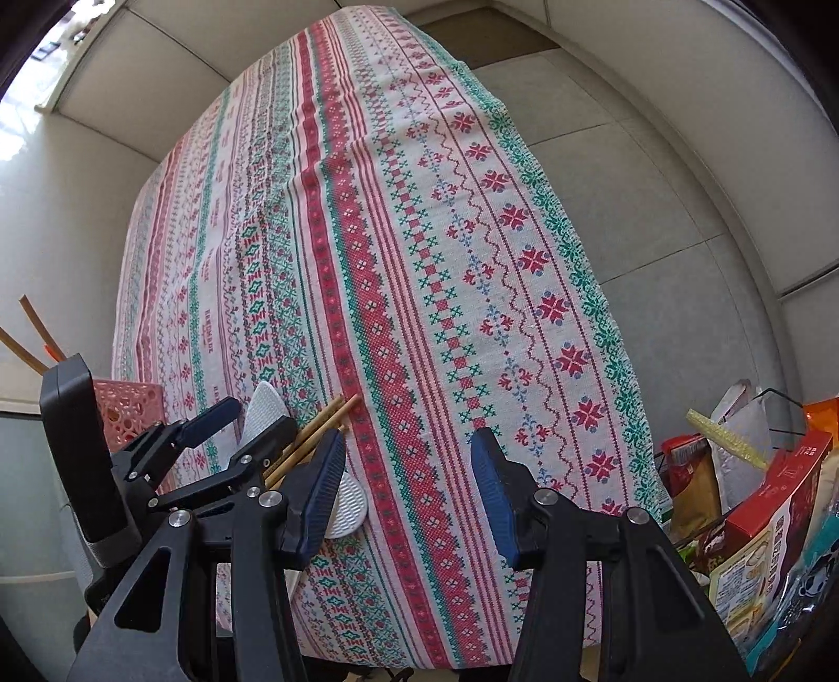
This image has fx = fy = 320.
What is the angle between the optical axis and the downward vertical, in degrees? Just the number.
21
